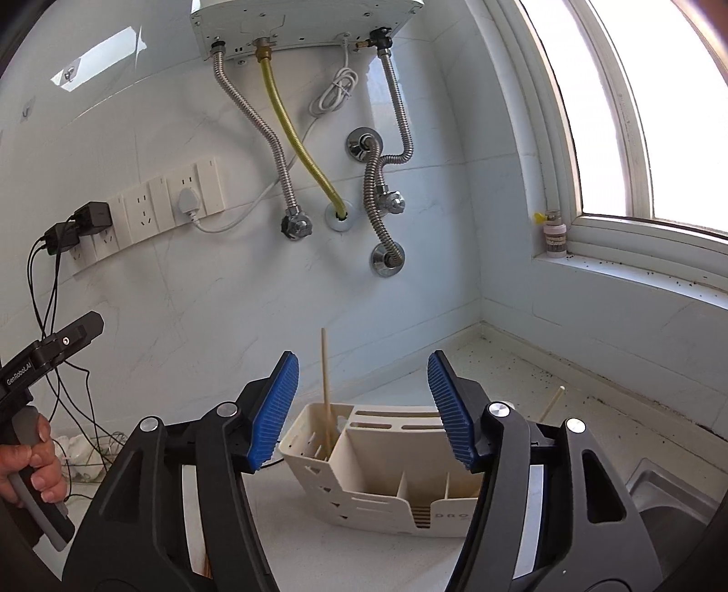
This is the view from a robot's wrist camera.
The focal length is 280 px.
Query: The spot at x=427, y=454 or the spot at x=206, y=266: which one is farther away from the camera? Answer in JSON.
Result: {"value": "spot at x=206, y=266"}
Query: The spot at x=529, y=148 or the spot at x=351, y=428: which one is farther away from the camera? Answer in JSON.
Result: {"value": "spot at x=529, y=148"}
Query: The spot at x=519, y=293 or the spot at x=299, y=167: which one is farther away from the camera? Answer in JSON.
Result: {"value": "spot at x=519, y=293"}
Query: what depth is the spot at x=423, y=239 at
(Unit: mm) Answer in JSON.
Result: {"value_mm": 522}
